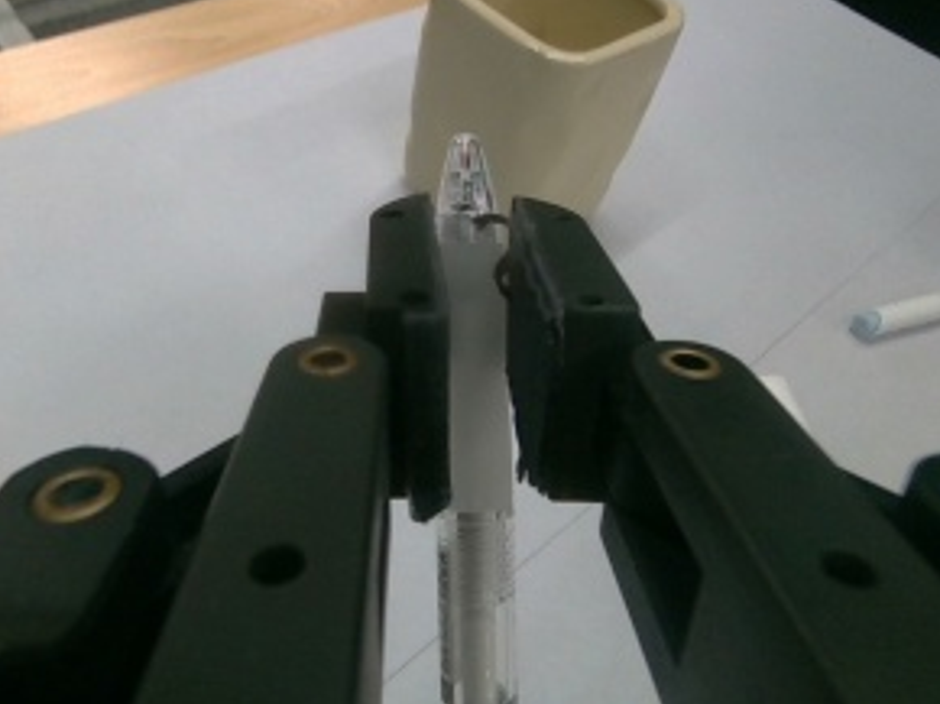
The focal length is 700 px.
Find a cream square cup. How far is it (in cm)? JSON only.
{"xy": [549, 66], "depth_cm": 23.8}
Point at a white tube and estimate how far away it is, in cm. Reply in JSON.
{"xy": [938, 306], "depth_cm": 33.1}
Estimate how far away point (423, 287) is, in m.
0.089
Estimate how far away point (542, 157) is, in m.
0.269
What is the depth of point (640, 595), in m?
0.078
